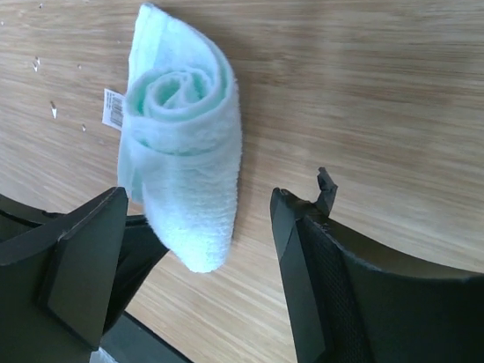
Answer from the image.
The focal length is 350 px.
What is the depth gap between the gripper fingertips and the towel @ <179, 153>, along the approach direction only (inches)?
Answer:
1.0
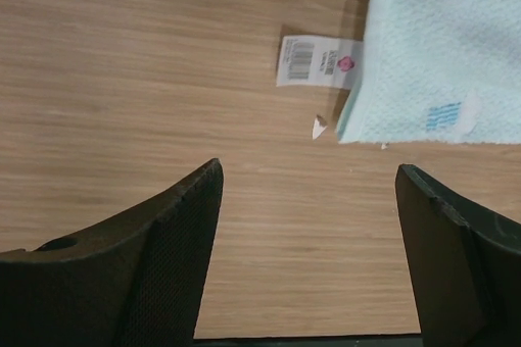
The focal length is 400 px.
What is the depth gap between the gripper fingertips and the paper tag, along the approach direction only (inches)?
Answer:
3.5
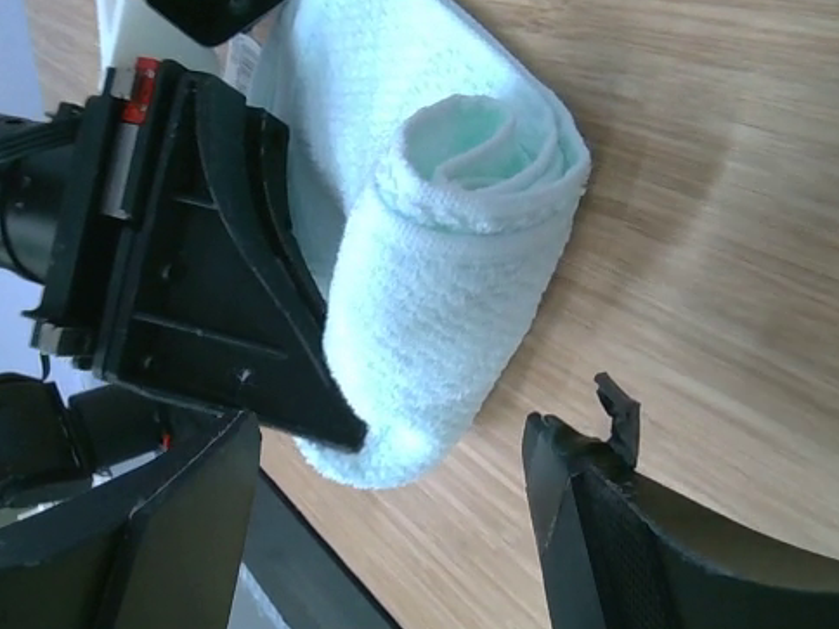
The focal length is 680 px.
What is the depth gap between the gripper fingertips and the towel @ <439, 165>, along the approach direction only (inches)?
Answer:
1.8
